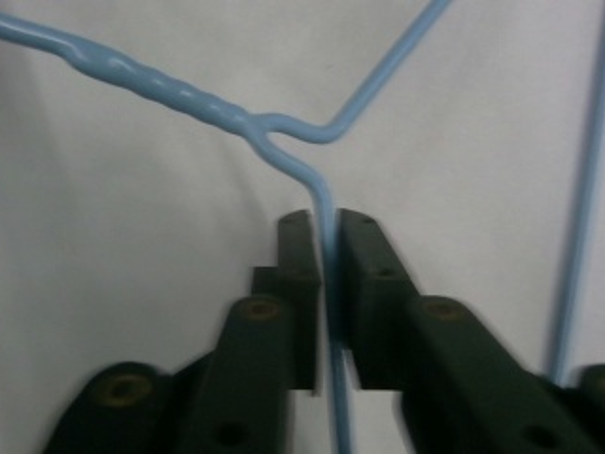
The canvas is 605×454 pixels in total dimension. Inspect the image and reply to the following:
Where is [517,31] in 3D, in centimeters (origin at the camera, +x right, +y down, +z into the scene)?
(7.7, -7.0, 14.9)

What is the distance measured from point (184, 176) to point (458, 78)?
9.9 centimetres

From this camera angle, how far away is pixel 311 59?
0.457ft

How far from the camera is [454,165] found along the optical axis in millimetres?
140

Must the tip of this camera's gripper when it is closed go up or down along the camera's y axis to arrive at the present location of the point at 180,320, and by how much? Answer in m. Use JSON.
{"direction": "down", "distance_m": 0.022}

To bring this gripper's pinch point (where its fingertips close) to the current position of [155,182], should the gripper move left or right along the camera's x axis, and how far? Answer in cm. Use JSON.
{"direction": "left", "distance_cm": 5.0}

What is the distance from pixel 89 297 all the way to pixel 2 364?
31mm

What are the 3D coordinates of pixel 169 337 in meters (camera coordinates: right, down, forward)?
(-0.040, 0.034, 0.123)

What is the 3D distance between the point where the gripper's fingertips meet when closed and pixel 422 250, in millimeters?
42

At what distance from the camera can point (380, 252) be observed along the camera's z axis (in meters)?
0.084

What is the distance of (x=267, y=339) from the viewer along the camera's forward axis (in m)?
0.063

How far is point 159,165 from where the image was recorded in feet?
0.423

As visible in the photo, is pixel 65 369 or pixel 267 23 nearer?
pixel 65 369

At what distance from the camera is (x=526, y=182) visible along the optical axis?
0.142 m

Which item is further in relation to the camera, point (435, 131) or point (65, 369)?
point (435, 131)

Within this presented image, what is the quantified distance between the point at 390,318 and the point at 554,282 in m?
0.091

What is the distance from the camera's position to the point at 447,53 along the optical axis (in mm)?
145

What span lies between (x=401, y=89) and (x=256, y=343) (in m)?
0.110

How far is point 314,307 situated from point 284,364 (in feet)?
0.062

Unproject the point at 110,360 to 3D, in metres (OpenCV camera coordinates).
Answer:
(-0.058, 0.040, 0.120)

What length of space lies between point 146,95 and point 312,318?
0.096 metres

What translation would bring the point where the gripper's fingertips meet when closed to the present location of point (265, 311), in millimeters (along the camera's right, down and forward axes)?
(-10, 8, -43)

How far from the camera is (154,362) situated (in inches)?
4.78

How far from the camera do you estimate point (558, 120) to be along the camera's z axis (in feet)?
0.481
